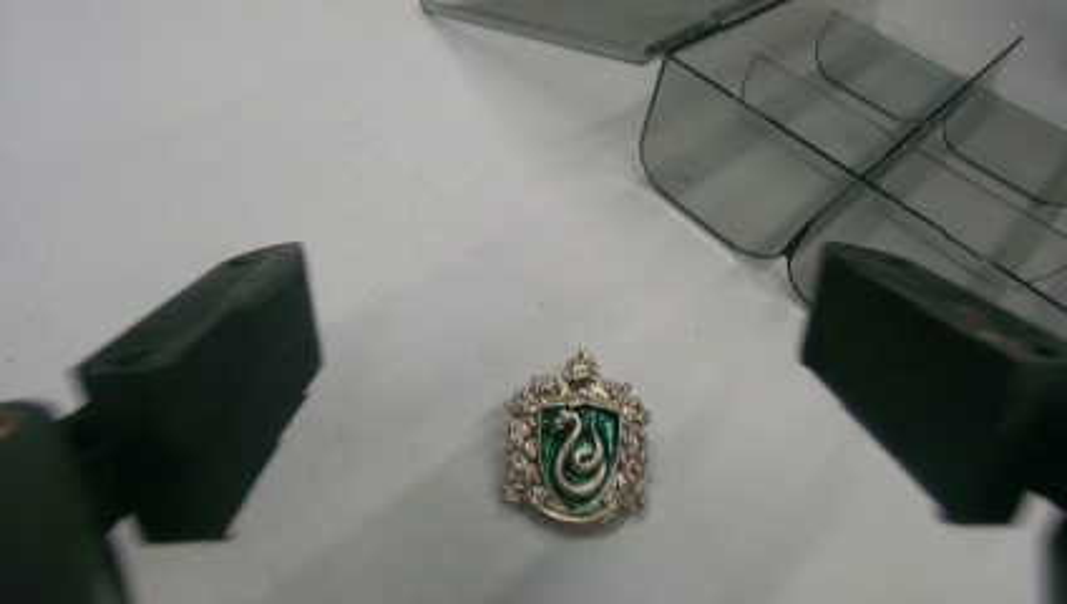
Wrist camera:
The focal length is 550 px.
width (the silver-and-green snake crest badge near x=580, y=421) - 3.2 centimeters
